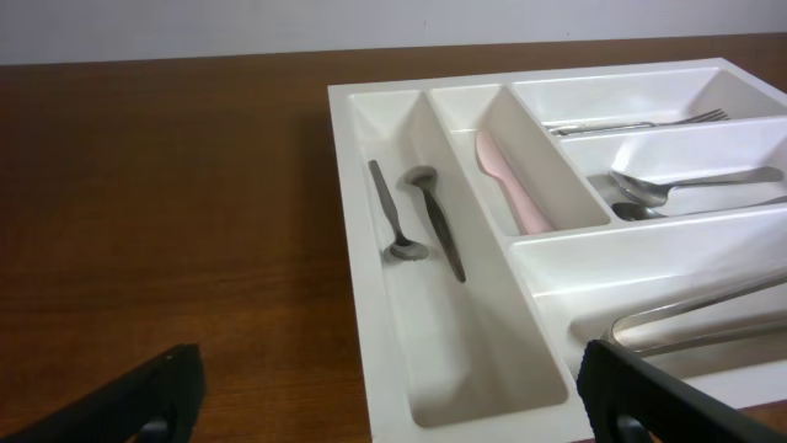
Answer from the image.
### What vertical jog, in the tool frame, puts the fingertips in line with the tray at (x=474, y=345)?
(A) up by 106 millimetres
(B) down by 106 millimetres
B

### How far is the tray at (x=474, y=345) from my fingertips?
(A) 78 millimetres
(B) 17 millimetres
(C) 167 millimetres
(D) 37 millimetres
C

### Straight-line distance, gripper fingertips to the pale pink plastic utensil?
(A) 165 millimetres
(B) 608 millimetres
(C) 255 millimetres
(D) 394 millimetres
C

